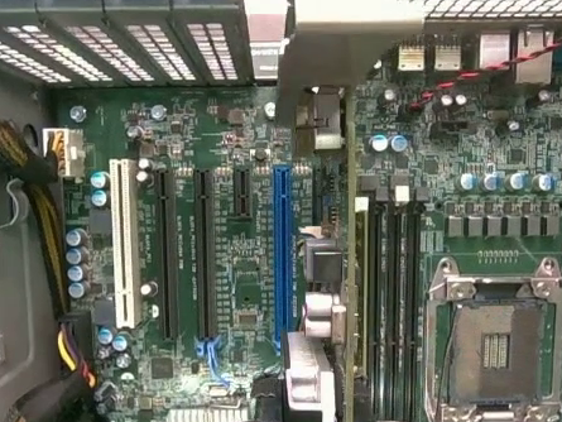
dist the motherboard at (255, 293) to the surface at (47, 147) (m): 0.125
depth to the surface at (225, 329) (m): 0.265
viewer distance to the motherboard at (255, 293) (m): 0.265
camera depth of the surface at (47, 147) (m): 0.231
the surface at (389, 231) distance to camera (m): 0.262
the surface at (131, 327) depth estimate (m): 0.249
further back: the surface at (426, 148) or the surface at (539, 23): surface at (426, 148)
